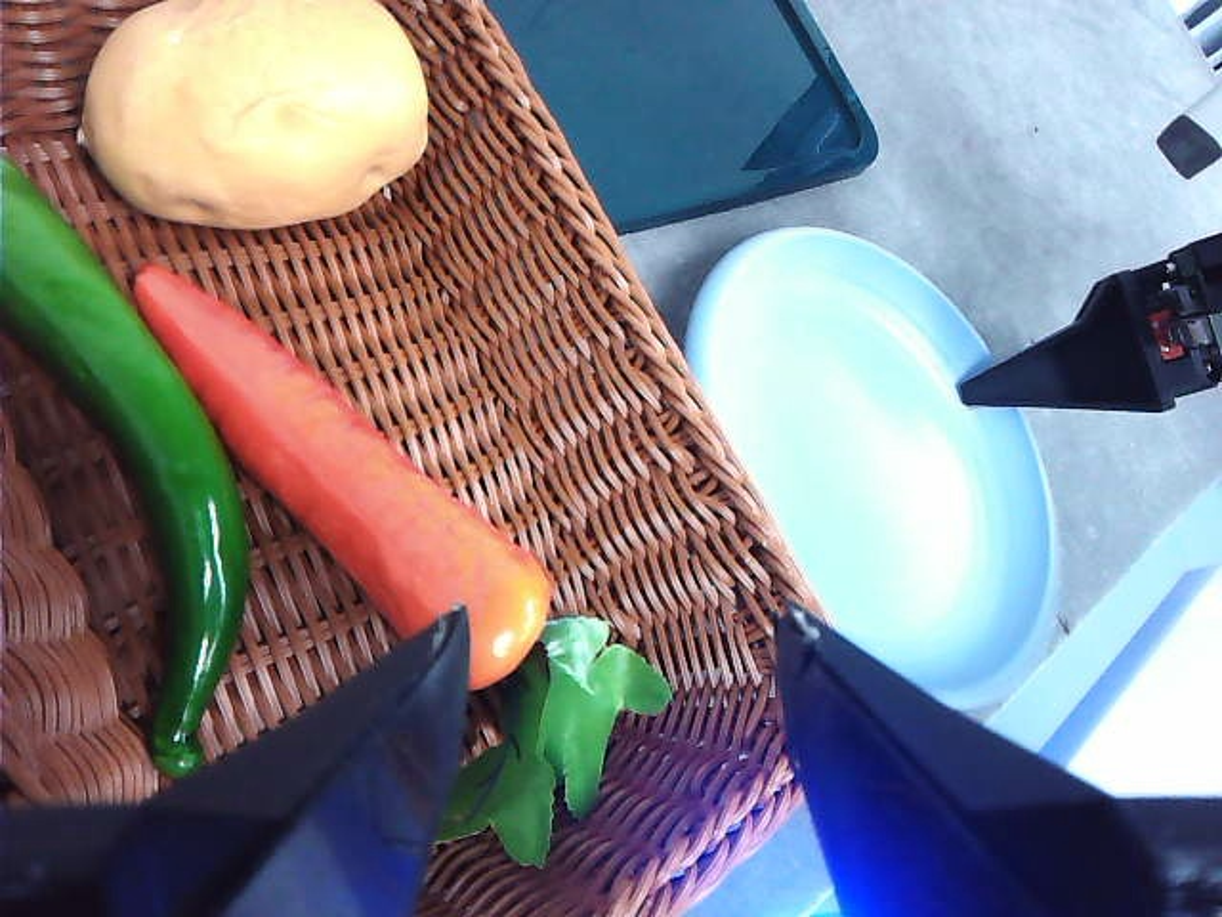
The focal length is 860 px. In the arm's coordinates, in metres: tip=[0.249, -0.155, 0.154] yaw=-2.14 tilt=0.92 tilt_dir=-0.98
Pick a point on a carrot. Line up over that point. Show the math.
Carrot: pixel (344, 476)
Going straight down, the gripper lands at: (393, 778)
Error right in the picture ≈ -0.029 m
Error up in the picture ≈ 0.068 m
Picture right, in the arm's axes = (cos(yaw), sin(yaw)) = (cos(-2.14), sin(-2.14)) = (-0.539, -0.842)
Picture up, in the arm's axes = (-sin(yaw), cos(yaw)) = (0.842, -0.539)
Move = error right * picture right + error up * picture up = -0.029 * (-0.539, -0.842) + 0.068 * (0.842, -0.539) = (0.073, -0.012) m
New position = tip + move = (0.249, -0.155) + (0.073, -0.012) = (0.322, -0.167) m
Distance to move = sqrt(0.073^2 + (-0.012)^2) = 0.074 m
Lined up before moving (within 0.02 m)? 0.074 >= 0.02, so no
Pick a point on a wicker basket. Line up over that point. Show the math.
Wicker basket: pixel (573, 363)
Going straight down, the gripper lands at: (393, 778)
Error right in the picture ≈ 0.034 m
Error up in the picture ≈ 0.121 m
Picture right, in the arm's axes = (cos(yaw), sin(yaw)) = (cos(-2.14), sin(-2.14)) = (-0.539, -0.842)
Picture up, in the arm's axes = (-sin(yaw), cos(yaw)) = (0.842, -0.539)
Move = error right * picture right + error up * picture up = 0.034 * (-0.539, -0.842) + 0.121 * (0.842, -0.539) = (0.084, -0.094) m
New position = tip + move = (0.249, -0.155) + (0.084, -0.094) = (0.333, -0.249) m
Distance to move = sqrt(0.084^2 + (-0.094)^2) = 0.126 m
Lined up before moving (within 0.02 m)? 0.126 >= 0.02, so no
